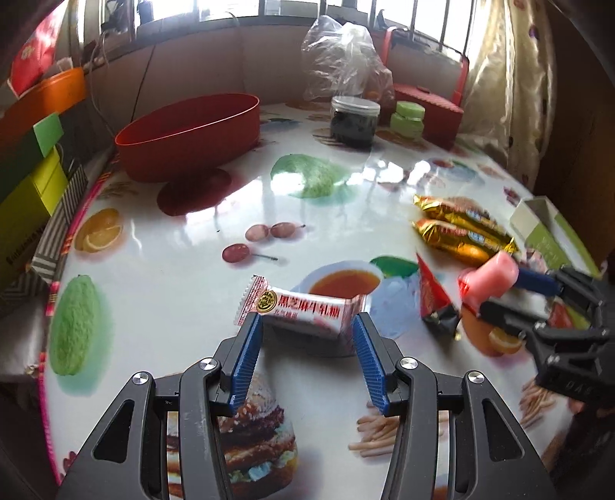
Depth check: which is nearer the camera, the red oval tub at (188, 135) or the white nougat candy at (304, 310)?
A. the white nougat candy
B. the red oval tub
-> A.
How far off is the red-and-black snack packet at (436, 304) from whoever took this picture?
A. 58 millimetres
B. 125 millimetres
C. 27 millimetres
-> B.
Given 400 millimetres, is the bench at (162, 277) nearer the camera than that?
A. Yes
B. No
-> A.
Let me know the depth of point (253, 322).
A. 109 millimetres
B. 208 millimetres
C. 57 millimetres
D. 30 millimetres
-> A.
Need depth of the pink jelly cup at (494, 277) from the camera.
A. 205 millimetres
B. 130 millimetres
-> B.
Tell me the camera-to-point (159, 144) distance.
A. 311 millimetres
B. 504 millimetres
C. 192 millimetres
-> C.
